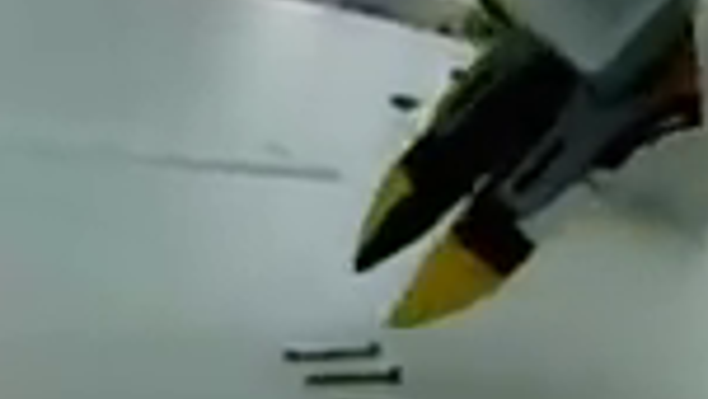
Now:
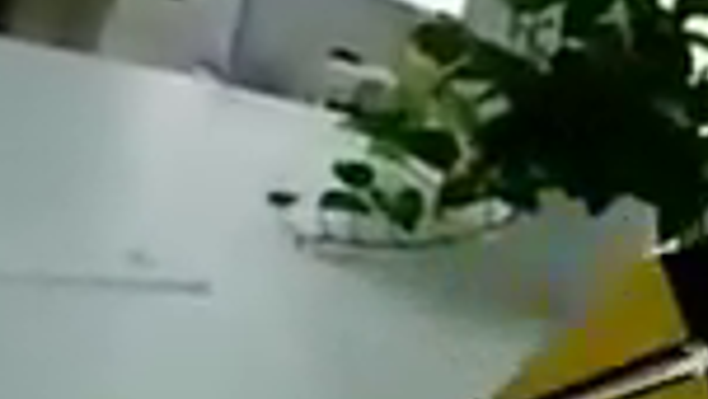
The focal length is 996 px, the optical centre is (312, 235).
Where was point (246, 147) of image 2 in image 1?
[365, 58]
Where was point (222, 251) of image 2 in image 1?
[350, 144]
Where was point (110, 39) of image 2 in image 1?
out of view
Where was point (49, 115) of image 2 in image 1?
[173, 27]
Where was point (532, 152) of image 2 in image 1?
hidden
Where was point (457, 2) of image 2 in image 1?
out of view
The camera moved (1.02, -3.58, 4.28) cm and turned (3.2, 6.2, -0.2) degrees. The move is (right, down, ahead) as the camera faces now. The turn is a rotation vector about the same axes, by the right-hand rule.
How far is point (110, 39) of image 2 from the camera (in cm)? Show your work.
Match in image 1: out of view, so can't triangulate
Estimated depth ≈ 314.9 cm
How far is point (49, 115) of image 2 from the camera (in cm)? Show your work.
Match in image 1: (173, 27)
Lens distortion: too large to triangulate
Estimated depth ≈ 86.4 cm
